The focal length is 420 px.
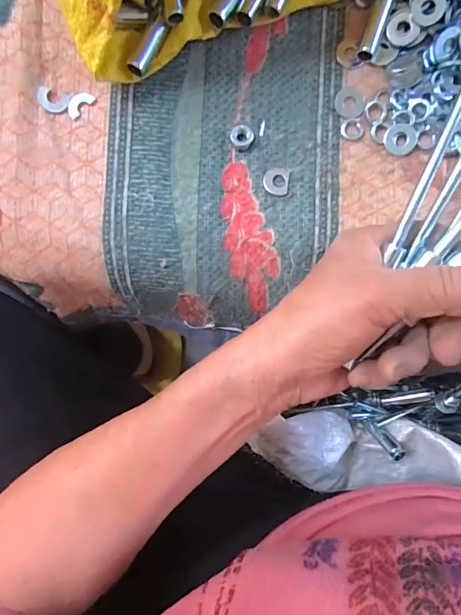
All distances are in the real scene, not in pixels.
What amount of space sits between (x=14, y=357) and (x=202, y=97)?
21.5cm

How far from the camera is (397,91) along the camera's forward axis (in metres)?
0.256

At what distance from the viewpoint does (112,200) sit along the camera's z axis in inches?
9.83

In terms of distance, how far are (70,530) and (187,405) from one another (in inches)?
3.44

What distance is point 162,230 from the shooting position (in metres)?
0.252

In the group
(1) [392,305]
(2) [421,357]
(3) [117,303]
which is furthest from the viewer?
(3) [117,303]

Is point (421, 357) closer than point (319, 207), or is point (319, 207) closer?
point (421, 357)

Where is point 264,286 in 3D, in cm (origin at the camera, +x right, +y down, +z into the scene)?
(2.1, -1.3, 26.2)

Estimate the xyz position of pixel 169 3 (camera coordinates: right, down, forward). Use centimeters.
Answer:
(-3.3, -16.7, 23.1)

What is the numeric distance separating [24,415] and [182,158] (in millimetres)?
213

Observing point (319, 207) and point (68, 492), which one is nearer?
point (68, 492)

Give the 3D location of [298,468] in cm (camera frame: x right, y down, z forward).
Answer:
(5.8, 13.7, 35.5)

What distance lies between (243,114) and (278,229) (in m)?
0.075

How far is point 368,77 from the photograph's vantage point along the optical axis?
0.260 m

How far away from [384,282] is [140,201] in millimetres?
146

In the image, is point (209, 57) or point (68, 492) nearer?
point (68, 492)

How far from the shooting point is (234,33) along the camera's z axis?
0.256 meters

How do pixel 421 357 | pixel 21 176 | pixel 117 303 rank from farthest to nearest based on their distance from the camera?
pixel 117 303, pixel 21 176, pixel 421 357

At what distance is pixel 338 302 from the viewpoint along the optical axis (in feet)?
0.646

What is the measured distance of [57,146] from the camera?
252 mm

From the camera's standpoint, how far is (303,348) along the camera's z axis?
7.92 inches

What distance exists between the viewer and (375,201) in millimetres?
252

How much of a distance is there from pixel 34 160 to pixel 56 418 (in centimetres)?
18.6
